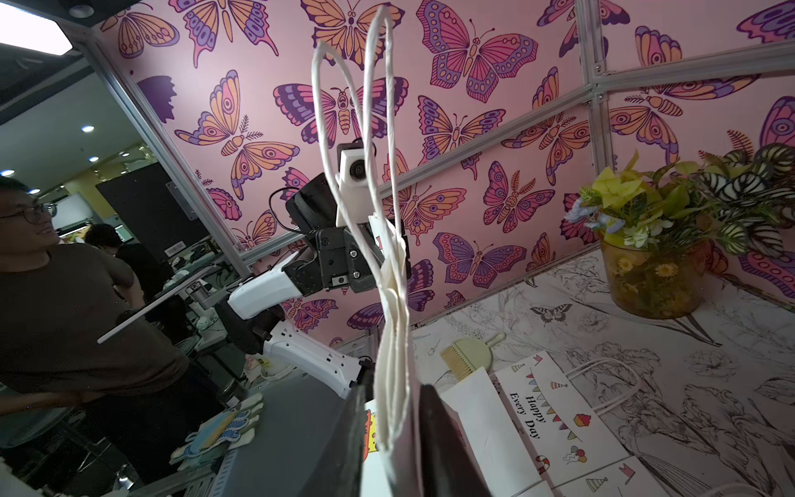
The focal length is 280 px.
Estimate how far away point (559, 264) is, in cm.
81.7
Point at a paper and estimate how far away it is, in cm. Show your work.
Position in the image: (572, 446)
Edge pixels: (521, 435), (586, 402)
Size in the image = sqrt((586 - 521)^2 + (435 - 402)^2) = 73 px
Physical size ≈ 12.7 cm
Distance = focal length * physical size / size in the image = 280 * 12.7 / 73 = 48.7 cm
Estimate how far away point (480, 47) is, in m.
0.67
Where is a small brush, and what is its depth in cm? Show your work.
Position in the image: (468, 356)
Edge pixels: (470, 338), (482, 366)
Size in the image = sqrt((482 - 470)^2 + (366 - 338)^2) = 30 px
Physical size ≈ 7.4 cm
Distance = focal length * physical size / size in the image = 280 * 7.4 / 30 = 69.1 cm
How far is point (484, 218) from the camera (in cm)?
82.0
